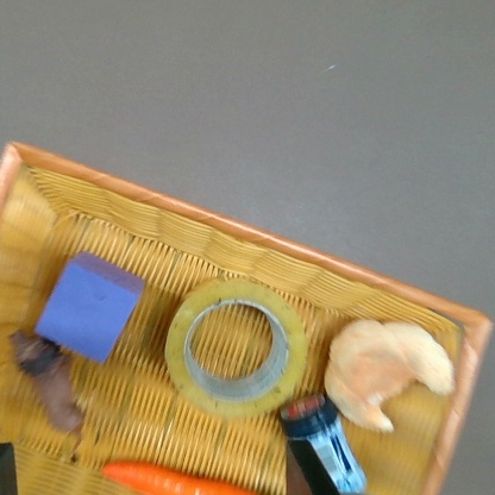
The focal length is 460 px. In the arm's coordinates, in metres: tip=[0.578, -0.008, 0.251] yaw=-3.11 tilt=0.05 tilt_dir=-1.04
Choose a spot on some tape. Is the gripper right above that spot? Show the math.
Tape: at (249, 396)
Spot straight below the gripper: (172, 339)
Gap right in the image ~ 0.059 m
Gap up in the image ~ -0.049 m
Image right, in the arm's axes = (cos(yaw), sin(yaw)) = (cos(-3.11), sin(-3.11)) = (-1.000, -0.032)
Image up, in the arm's axes = (-sin(yaw), cos(yaw)) = (0.032, -1.000)
Move = gap right * image right + gap up * image up = 0.059 * (-1.000, -0.032) + (-0.049) * (0.032, -1.000) = (-0.061, 0.047) m
New position = tip + move = (0.578, -0.008) + (-0.061, 0.047) = (0.517, 0.039) m
Distance to move = sqrt((-0.061)**2 + 0.047**2) = 0.077 m
Lined up (within 0.02 m)? 0.077 >= 0.02, so no
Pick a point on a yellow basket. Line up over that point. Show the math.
Yellow basket: at (54, 207)
Spot straight below the gripper: (172, 339)
Gap right in the image ~ -0.100 m
Gap up in the image ~ 0.107 m
Image right, in the arm's axes = (cos(yaw), sin(yaw)) = (cos(-3.11), sin(-3.11)) = (-1.000, -0.032)
Image up, in the arm's axes = (-sin(yaw), cos(yaw)) = (0.032, -1.000)
Move = gap right * image right + gap up * image up = -0.100 * (-1.000, -0.032) + 0.107 * (0.032, -1.000) = (0.103, -0.104) m
New position = tip + move = (0.578, -0.008) + (0.103, -0.104) = (0.681, -0.112) m
Distance to move = sqrt(0.103**2 + (-0.104)**2) = 0.146 m
Lined up before moving (within 0.02 m)? 0.146 >= 0.02, so no
